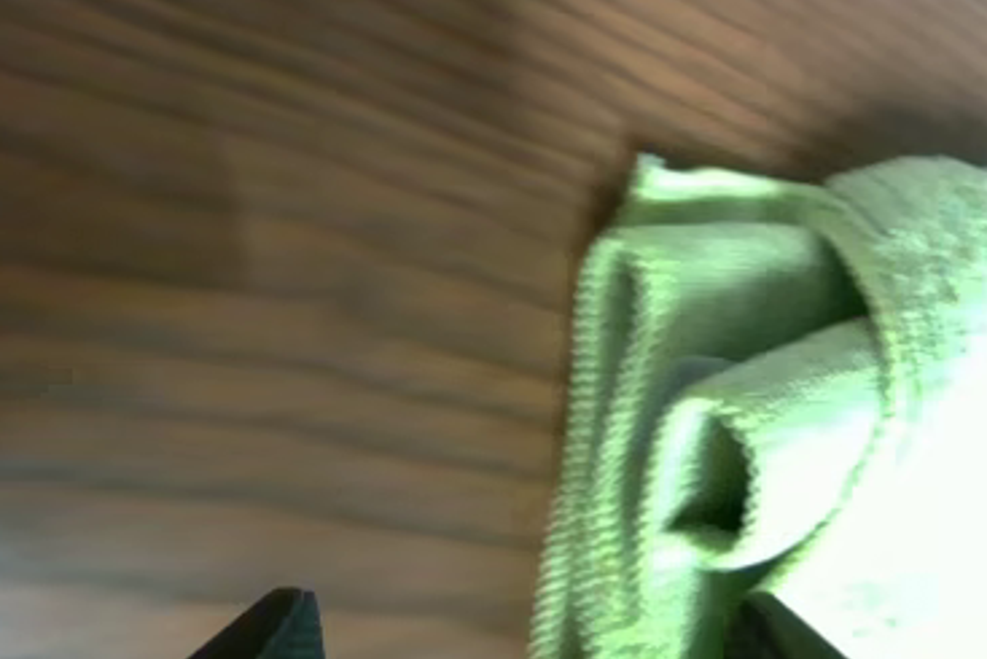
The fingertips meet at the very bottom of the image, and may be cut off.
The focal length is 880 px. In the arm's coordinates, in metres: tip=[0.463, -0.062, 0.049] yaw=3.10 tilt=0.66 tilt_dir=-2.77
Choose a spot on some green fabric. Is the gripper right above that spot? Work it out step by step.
Green fabric: pixel (859, 340)
Where the gripper would land: (302, 473)
Gap right in the image ≈ 0.087 m
Gap up in the image ≈ 0.019 m
Image right, in the arm's axes = (cos(yaw), sin(yaw)) = (cos(3.10), sin(3.10)) = (-0.999, 0.042)
Image up, in the arm's axes = (-sin(yaw), cos(yaw)) = (-0.042, -0.999)
Move = gap right × image right + gap up × image up = 0.087 × (-0.999, 0.042) + 0.019 × (-0.042, -0.999) = (-0.088, -0.015) m
New position = tip + move = (0.463, -0.062) + (-0.088, -0.015) = (0.375, -0.077) m
Distance to move = √((-0.088)² + (-0.015)²) = 0.089 m
Lined up (within 0.02 m)? 0.089 ≥ 0.02, so no
